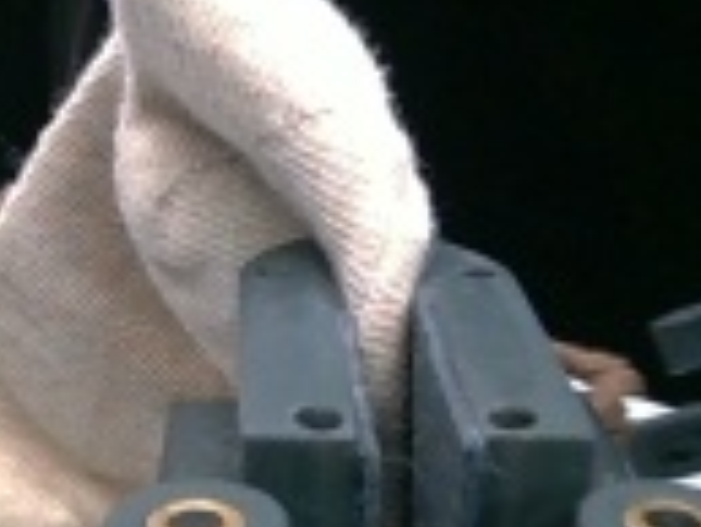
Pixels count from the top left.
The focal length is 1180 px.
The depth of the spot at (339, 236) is 0.098 metres.
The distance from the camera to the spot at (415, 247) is 0.100 metres.
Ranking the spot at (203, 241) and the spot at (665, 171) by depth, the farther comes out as the spot at (665, 171).
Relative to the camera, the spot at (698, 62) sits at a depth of 1.178 metres.
